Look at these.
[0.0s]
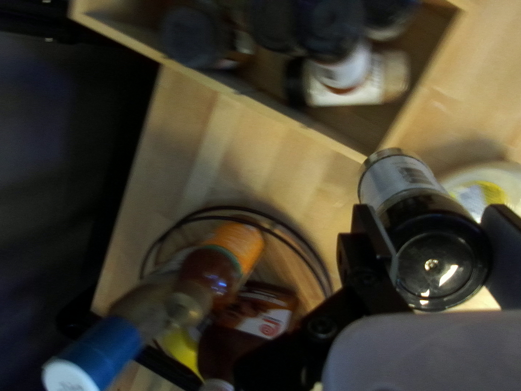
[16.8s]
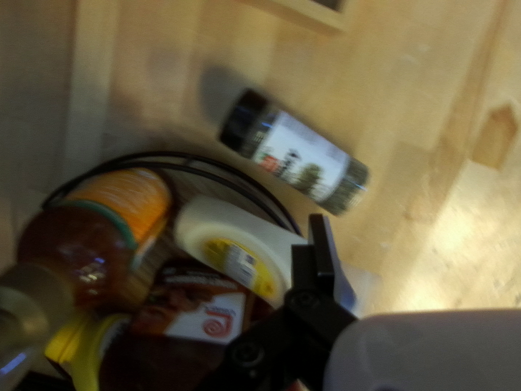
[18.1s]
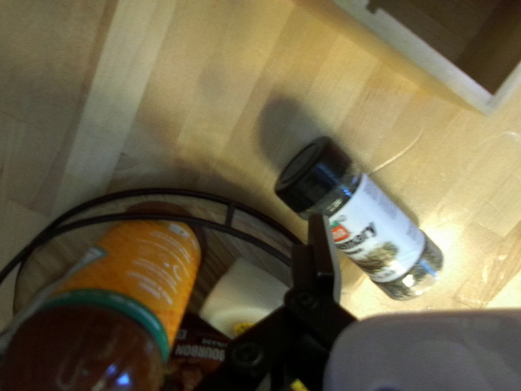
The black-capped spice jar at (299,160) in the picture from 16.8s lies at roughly 26.0 cm from the camera.
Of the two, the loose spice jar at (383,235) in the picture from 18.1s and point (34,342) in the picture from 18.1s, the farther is the loose spice jar at (383,235) in the picture from 18.1s.
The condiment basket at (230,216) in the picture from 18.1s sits 22.0 cm from the camera.
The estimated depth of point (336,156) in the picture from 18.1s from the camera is 20.5 cm.
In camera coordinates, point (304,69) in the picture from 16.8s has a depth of 28.4 cm.
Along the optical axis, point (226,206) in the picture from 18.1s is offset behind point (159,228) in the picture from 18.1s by 4.0 cm.
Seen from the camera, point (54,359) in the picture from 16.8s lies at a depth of 28.3 cm.
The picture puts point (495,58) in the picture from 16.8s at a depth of 27.2 cm.
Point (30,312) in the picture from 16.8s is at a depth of 15.4 cm.
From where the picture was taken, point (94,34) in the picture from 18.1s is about 21.7 cm away.
